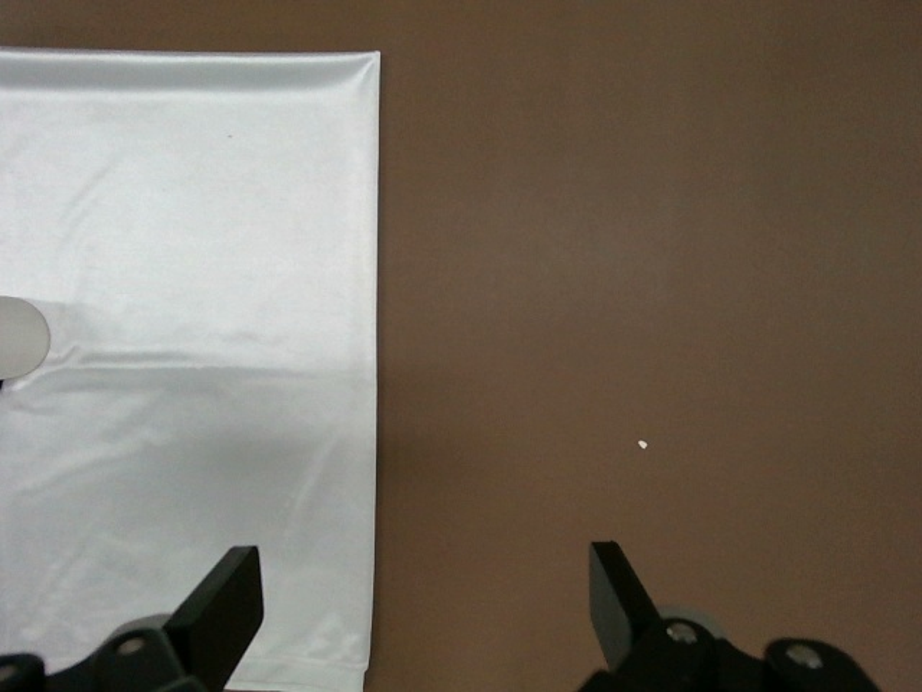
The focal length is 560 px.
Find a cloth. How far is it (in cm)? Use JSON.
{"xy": [190, 195], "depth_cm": 59.3}
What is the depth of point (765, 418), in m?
0.603
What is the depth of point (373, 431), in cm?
60.9
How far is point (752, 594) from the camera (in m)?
0.619
